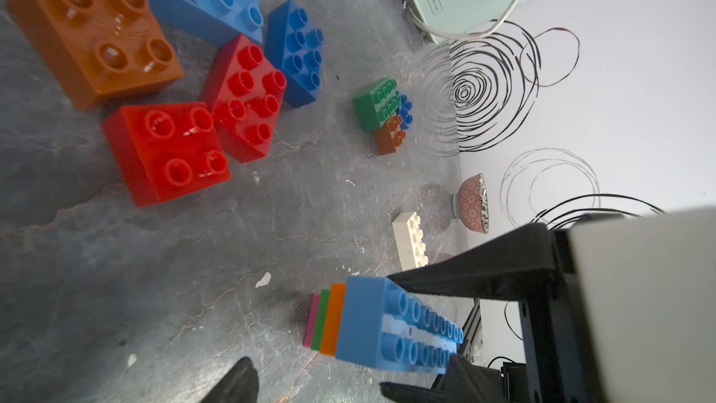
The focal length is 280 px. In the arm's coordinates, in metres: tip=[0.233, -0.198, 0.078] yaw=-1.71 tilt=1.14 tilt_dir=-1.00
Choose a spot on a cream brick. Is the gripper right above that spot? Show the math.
Cream brick: pixel (411, 243)
Where the gripper would land: (222, 334)
Offset right in the picture ≈ 0.211 m
Offset up in the picture ≈ 0.046 m
Picture right, in the arm's axes = (cos(yaw), sin(yaw)) = (cos(-1.71), sin(-1.71)) = (-0.139, -0.990)
Picture up, in the arm's axes = (-sin(yaw), cos(yaw)) = (0.990, -0.139)
Move = offset right × picture right + offset up × picture up = 0.211 × (-0.139, -0.990) + 0.046 × (0.990, -0.139) = (0.016, -0.215) m
Target = tip + move = (0.233, -0.198) + (0.016, -0.215) = (0.249, -0.413) m
Distance to move = √(0.016² + (-0.215)²) = 0.216 m
Lined up (within 0.02 m)? 0.216 ≥ 0.02, so no
